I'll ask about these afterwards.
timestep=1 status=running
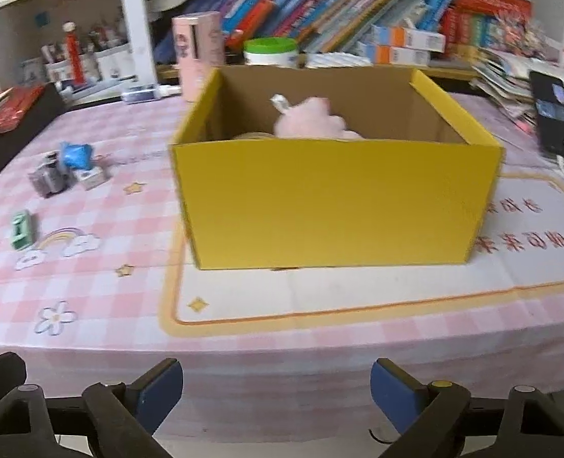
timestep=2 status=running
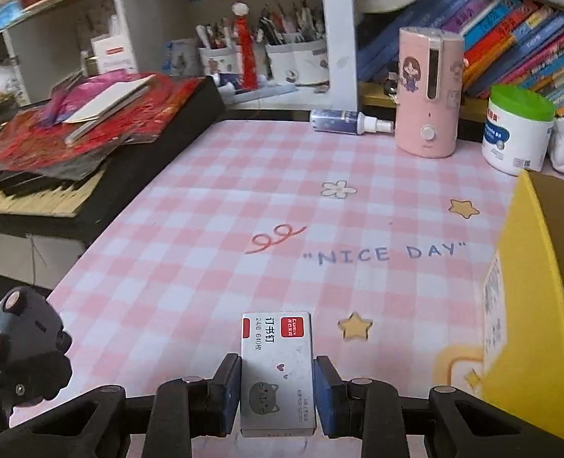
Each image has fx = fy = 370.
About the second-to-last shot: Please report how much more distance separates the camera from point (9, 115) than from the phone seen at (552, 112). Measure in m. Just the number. 0.086
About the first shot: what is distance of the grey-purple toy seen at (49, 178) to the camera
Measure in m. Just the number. 0.422
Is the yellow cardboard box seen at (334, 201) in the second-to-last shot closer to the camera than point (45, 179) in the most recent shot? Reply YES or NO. YES
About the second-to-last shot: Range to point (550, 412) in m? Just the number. 0.064
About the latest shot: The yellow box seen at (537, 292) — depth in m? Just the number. 0.164
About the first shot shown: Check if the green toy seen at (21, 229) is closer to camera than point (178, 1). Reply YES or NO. YES
